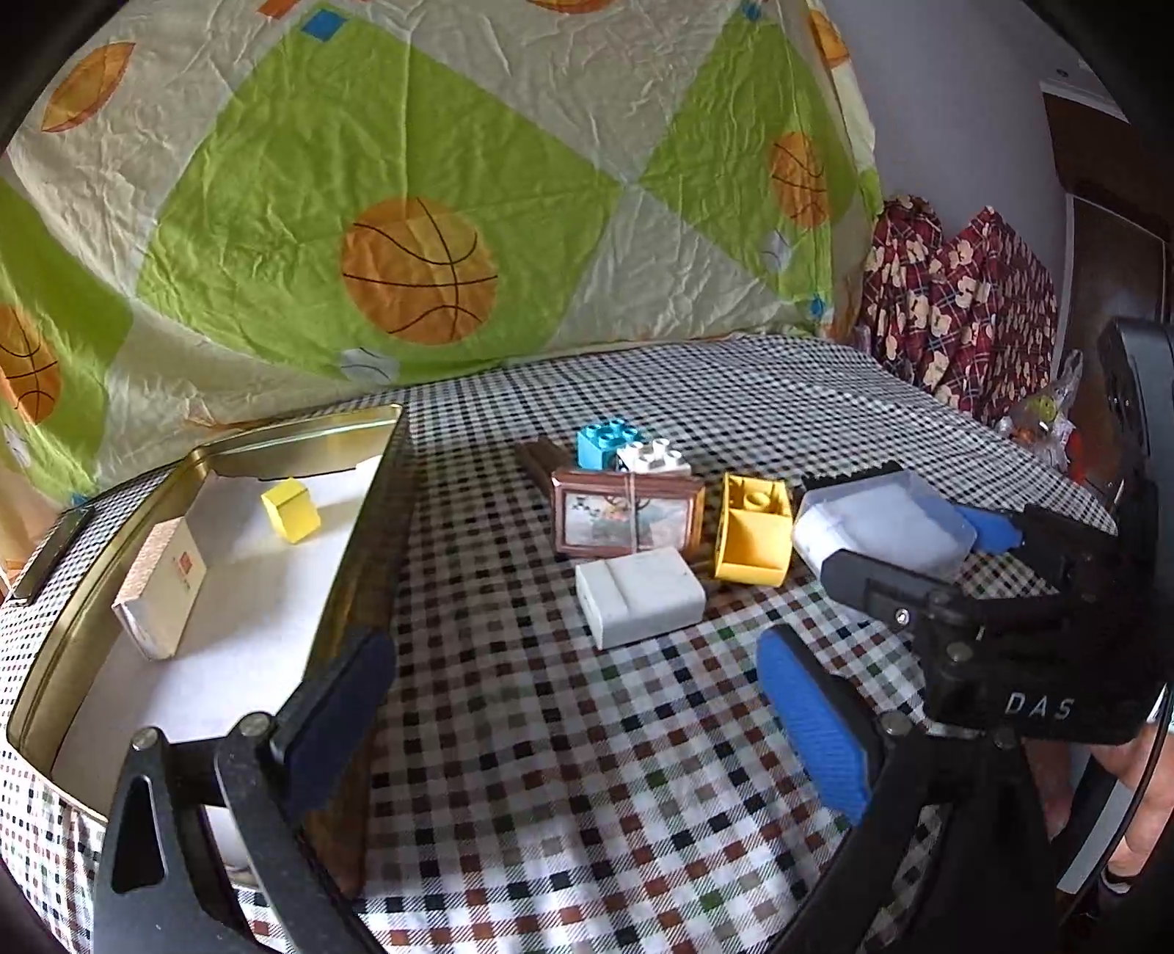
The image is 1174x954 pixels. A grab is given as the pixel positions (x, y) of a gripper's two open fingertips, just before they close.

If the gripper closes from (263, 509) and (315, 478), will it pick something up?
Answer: No

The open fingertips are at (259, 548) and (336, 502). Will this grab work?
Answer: Yes

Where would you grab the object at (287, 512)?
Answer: [[254, 531], [340, 512]]

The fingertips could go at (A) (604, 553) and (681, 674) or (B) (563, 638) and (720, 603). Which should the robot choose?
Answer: B

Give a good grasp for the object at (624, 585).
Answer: [[544, 622], [722, 586]]

